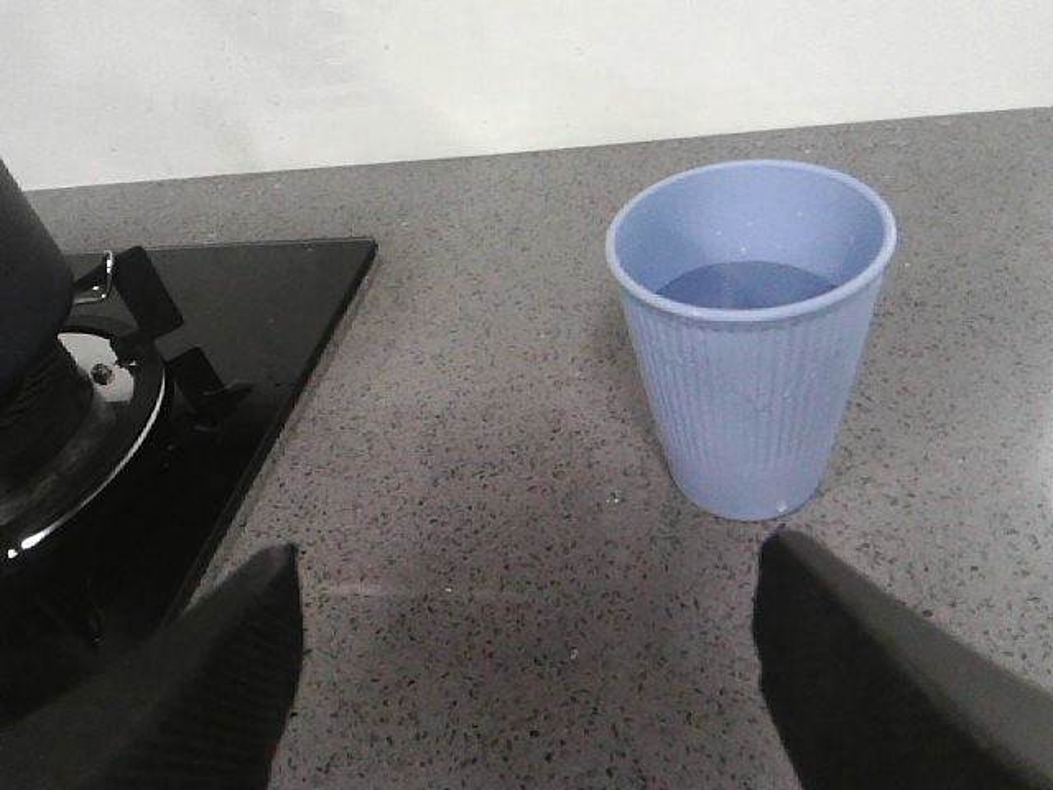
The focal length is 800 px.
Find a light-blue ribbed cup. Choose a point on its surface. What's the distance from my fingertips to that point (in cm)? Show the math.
Where the fingertips would meet: pixel (537, 596), depth ≈ 11.7 cm
Light-blue ribbed cup: pixel (747, 385), depth ≈ 23.1 cm
Ahead = object depth − fingertip depth = 23.1 − 11.7 = 11.4 cm
Right of the fingertips ≈ 6.1 cm
Down from the fingertips ≈ -2.9 cm
Distance = √(ahead² + right² + down²) = √(11.4² + 6.1² + (-2.9)²) = 13.3 cm
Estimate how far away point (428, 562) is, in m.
0.305
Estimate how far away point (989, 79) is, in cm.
45.5
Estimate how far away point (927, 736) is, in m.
0.071
